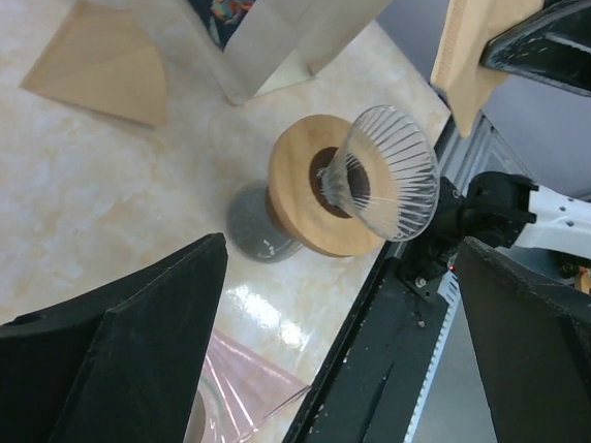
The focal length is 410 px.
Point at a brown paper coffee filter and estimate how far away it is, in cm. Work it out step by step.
Pixel: (99, 65)
Opposite edges: (49, 43), (163, 74)
Size in the image = sqrt((163 - 49)^2 + (74 - 43)^2) = 118 px
True size ≈ 10.4 cm
Distance from the camera = focal length * true size / size in the image = 410 * 10.4 / 118 = 36.1 cm
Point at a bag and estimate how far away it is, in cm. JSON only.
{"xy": [272, 13], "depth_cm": 38.1}
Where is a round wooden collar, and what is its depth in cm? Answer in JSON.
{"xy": [334, 233], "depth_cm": 31.1}
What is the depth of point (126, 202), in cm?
36.4
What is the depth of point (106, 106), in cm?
36.1
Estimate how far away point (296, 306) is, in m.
0.434
